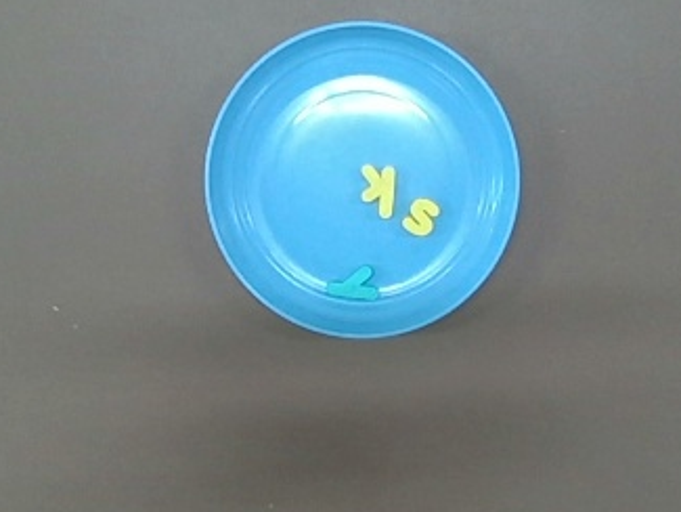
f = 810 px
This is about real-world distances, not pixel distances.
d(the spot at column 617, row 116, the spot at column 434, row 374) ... 20.6 centimetres
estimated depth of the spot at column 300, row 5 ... 51.9 centimetres
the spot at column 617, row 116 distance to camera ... 52.0 centimetres
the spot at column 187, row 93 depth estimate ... 53.0 centimetres
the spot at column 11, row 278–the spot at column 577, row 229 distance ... 38.1 centimetres
